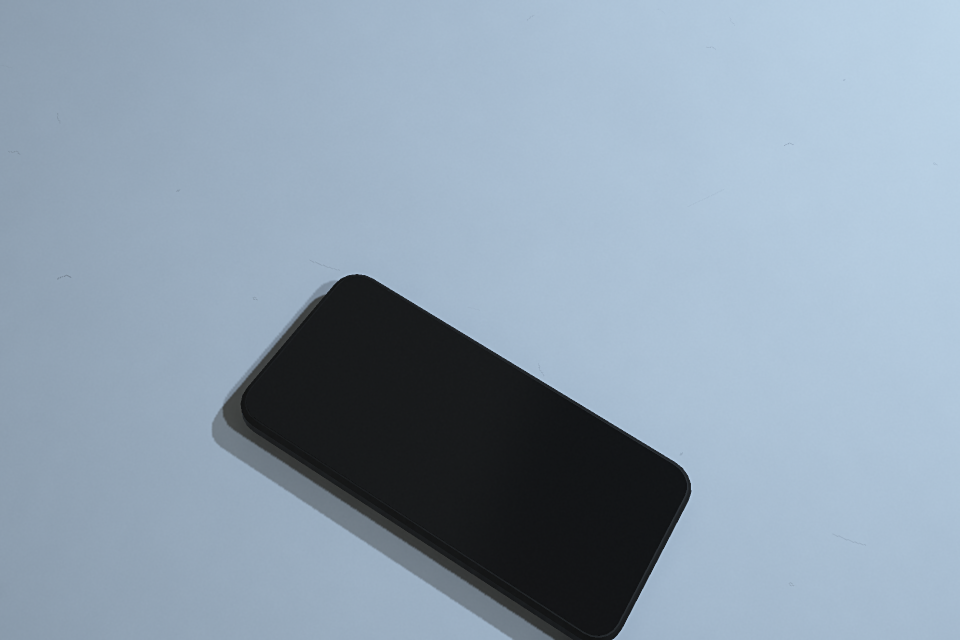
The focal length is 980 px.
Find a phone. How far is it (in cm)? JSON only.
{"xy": [471, 456], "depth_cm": 31.9}
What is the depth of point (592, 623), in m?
0.298
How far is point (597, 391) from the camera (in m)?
0.346
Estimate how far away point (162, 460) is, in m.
0.313
